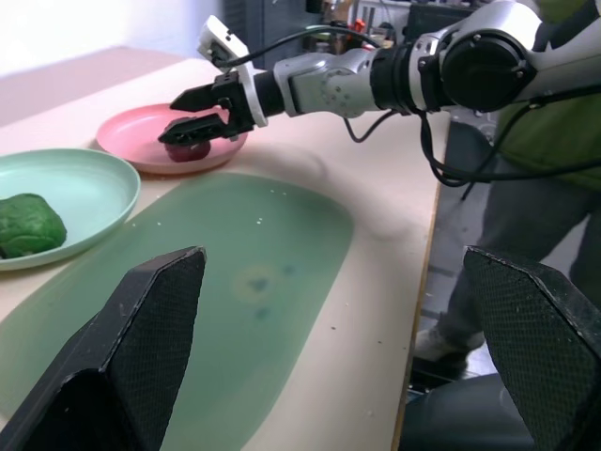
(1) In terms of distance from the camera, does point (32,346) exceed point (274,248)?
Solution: Nope.
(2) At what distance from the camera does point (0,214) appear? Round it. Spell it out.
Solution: Twenty-nine centimetres.
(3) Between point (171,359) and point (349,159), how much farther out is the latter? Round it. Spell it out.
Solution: Forty-three centimetres.
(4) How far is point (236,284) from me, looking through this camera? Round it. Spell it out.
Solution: Thirty-one centimetres.
